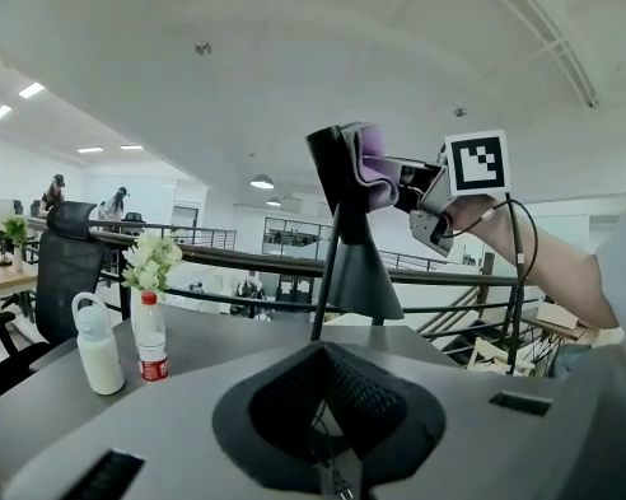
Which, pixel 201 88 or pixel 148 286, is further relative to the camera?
pixel 201 88

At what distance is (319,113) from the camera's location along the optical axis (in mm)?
2975

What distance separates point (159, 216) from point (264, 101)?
3852 millimetres

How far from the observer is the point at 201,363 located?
0.443 meters

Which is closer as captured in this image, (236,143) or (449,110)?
(449,110)

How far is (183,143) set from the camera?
277.0cm

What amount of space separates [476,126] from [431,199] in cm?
371.5

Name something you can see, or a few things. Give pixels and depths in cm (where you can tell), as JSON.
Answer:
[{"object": "cloth", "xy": [370, 168]}, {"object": "lamp", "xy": [358, 270], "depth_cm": 24.4}]

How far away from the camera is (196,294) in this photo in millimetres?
852

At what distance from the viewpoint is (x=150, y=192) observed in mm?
4046

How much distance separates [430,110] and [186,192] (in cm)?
574.4

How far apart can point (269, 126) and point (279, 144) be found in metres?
0.608

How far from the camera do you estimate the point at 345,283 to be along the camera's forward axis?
24.6cm

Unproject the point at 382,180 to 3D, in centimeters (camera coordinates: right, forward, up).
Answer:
(8.7, 22.3, 8.8)

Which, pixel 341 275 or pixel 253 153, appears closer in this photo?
pixel 341 275

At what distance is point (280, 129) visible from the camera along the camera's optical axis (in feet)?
11.365

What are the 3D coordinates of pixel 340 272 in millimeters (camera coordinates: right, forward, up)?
(36, 251, -31)

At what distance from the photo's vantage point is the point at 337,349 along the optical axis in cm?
9.9
